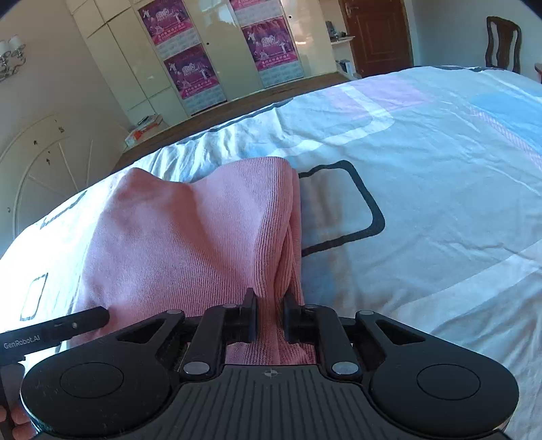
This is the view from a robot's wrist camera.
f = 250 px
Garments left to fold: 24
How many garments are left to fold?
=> 24 garments
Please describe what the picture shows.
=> A black gripper is positioned at a folded pink cloth item on a bed with a pale blue covering, with a cabinet, a wooden door and a chair in the background.
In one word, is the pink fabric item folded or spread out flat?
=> Folded
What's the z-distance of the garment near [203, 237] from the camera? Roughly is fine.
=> 18 cm
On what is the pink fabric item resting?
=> On the bed
